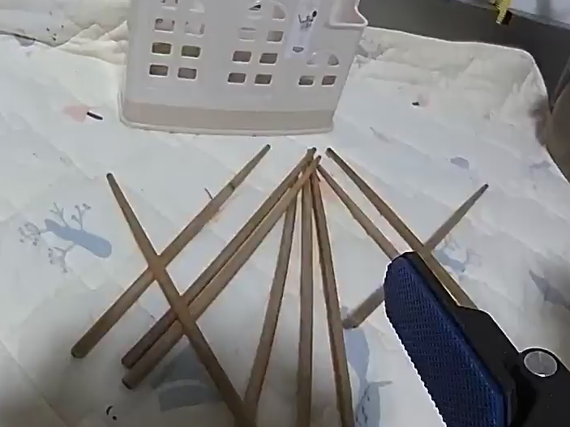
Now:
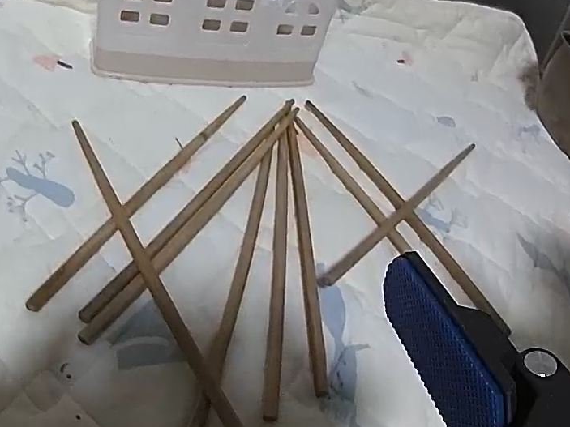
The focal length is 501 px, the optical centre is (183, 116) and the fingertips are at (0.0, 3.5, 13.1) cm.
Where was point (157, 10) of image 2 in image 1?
[185, 64]
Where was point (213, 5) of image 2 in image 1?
[239, 59]
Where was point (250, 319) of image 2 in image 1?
[280, 360]
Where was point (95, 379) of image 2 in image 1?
[139, 420]
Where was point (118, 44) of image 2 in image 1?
[147, 97]
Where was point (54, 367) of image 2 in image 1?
[100, 409]
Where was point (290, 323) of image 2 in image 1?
[318, 362]
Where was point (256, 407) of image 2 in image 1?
out of view
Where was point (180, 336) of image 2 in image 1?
[216, 376]
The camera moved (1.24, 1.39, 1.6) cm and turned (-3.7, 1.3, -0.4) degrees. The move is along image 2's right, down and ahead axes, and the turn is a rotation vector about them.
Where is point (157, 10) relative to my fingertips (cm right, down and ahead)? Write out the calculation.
In image 1: (185, 64)
Lens distortion: too large to triangulate
Estimated depth: about 36.2 cm
Right of the camera = (x - centre x) * depth / focal length = (157 - 183) * 36.2 / 501 = -1.9 cm
Down from the camera = (y - centre y) * depth / focal length = (10 - 116) * 36.2 / 501 = -7.7 cm
From the fingertips = (right, down, depth) - fingertips = (-1.9, -7.7, 36.2) - (0.0, 3.5, 13.1) = (-1.9, -11.2, 23.1) cm
Between the fingers? no
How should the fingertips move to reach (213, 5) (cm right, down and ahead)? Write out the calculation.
In image 1: (239, 59)
Lens distortion: too large to triangulate
Estimated depth: about 36.2 cm
Right of the camera: about 2.2 cm
Down from the camera: about -8.2 cm
From the fingertips = (right, down, depth) - fingertips = (2.2, -8.2, 36.2) - (0.0, 3.5, 13.1) = (2.2, -11.7, 23.1) cm
Between the fingers? no
